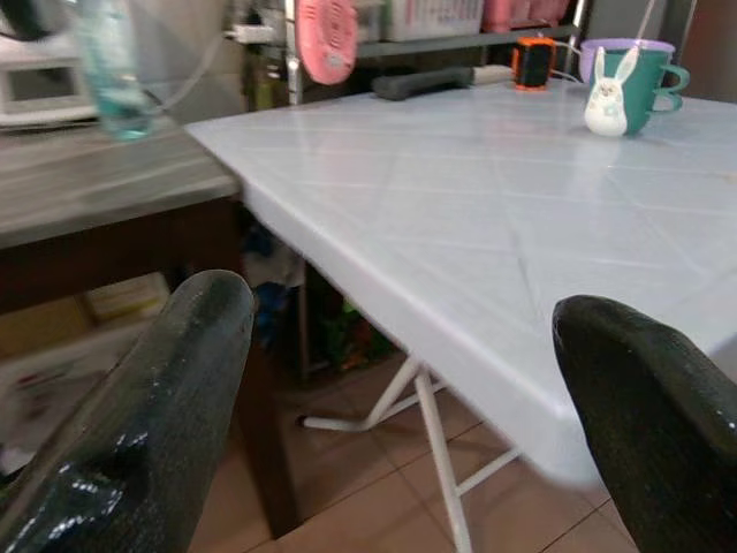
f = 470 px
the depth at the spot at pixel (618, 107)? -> The camera is 539 millimetres from the spot at pixel (618, 107).
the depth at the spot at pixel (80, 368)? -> The camera is 928 millimetres from the spot at pixel (80, 368).
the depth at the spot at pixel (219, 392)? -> The camera is 79 millimetres from the spot at pixel (219, 392).
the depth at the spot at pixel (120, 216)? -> The camera is 463 millimetres from the spot at pixel (120, 216).
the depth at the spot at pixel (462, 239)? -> The camera is 345 millimetres from the spot at pixel (462, 239).
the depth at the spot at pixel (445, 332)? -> The camera is 259 millimetres from the spot at pixel (445, 332).
